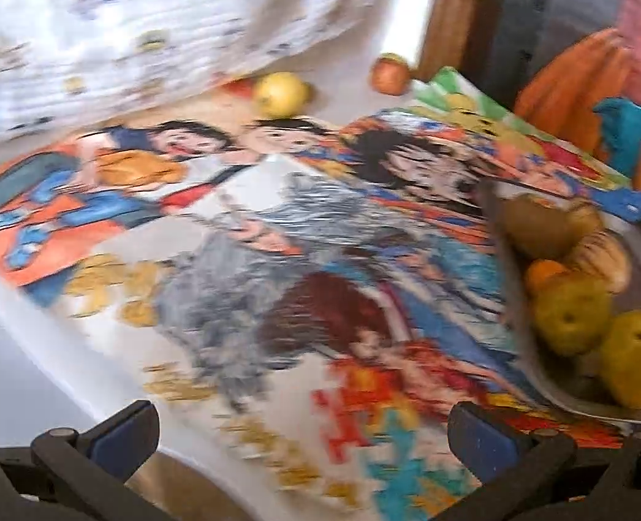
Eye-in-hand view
the colourful cartoon cloth at 276,262 or the surface at 638,146 in front: The colourful cartoon cloth at 276,262
camera-to-surface at 261,39 distance: 46.4 cm
the surface at 543,481 depth estimate: 7.0 cm
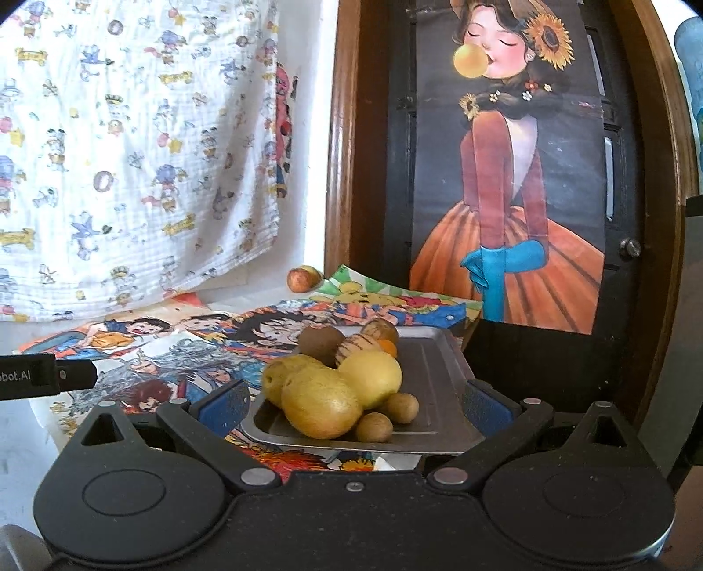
the surface at 460,243 or the surface at 312,419 in front: The surface at 312,419
camera-to-surface at 574,155 distance: 71.1 cm
the surface at 321,484 depth estimate: 5.4 cm
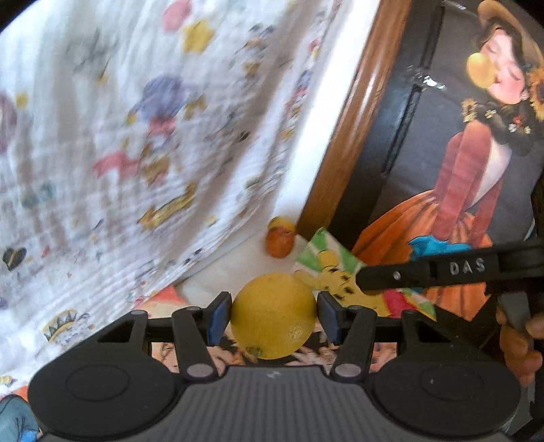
the yellow lemon at 274,315 or the apple at 279,240 in front: The yellow lemon
camera-to-surface at 362,227 distance: 78.3 cm
the surface at 381,54 depth estimate: 41.8 cm
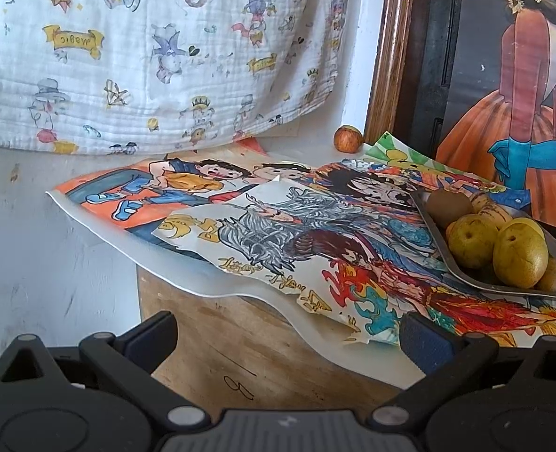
the printed white cloth at 121,21 or the surface at 415,330 in front: The surface at 415,330
camera-to-small red apple at 348,139 distance: 76.6 cm
the surface at 77,313 depth estimate: 40.4 cm
